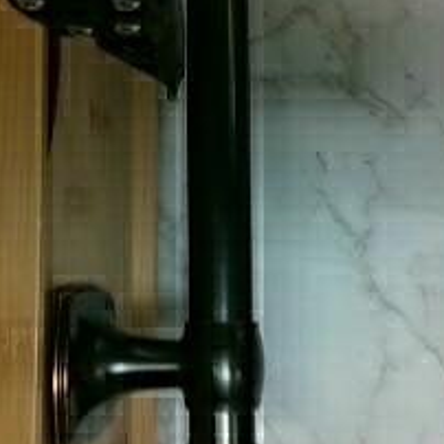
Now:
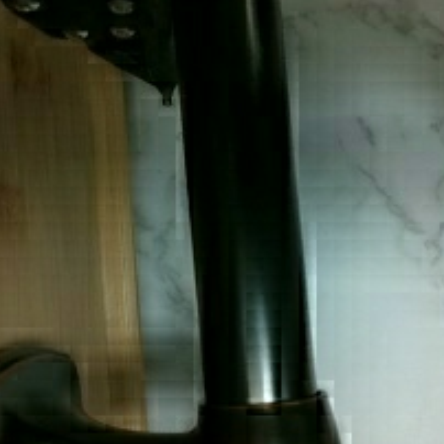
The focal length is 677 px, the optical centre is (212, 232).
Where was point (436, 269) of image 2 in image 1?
[361, 260]
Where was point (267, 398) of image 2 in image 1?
[223, 320]
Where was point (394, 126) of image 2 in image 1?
[341, 160]
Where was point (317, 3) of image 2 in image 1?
[295, 70]
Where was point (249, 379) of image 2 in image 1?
[215, 306]
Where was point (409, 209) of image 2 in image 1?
[347, 219]
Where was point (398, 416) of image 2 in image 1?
[328, 360]
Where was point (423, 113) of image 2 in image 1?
[361, 152]
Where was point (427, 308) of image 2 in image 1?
[353, 287]
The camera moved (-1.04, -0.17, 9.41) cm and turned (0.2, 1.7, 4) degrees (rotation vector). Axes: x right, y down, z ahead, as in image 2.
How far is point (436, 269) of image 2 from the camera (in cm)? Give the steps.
Match in image 1: (361, 260)
Lens distortion: small
Without the rotation = (361, 260) rotated by (-0.2, -1.7, -4) degrees = (342, 252)
Disparity in x = 342 - 436 = -94 px
Pixels from centre = 342 - 212 = 130 px
Depth = (focal length · move right - pixels from centre · move ahead) / disparity = (677 · (-1.04) - 130 · 9.41) / (-94) = (-704.08 - 1223.3) / (-94) = -1927.38 / (-94) = 20.5 cm
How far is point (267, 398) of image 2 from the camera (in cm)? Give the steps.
Match in image 1: (223, 320)
Lens distortion: small
Without the rotation = (223, 320) rotated by (-0.2, -1.7, -4) degrees = (209, 322)
Disparity in y = 322 - 398 = -76 px
Pixels from centre = 322 - 232 = 90 px
Depth = (focal length · move down - pixels from centre · move ahead) / disparity = (677 · (-0.17) - 90 · 9.41) / (-76) = (-115.09 - 846.9) / (-76) = -961.99 / (-76) = 12.7 cm
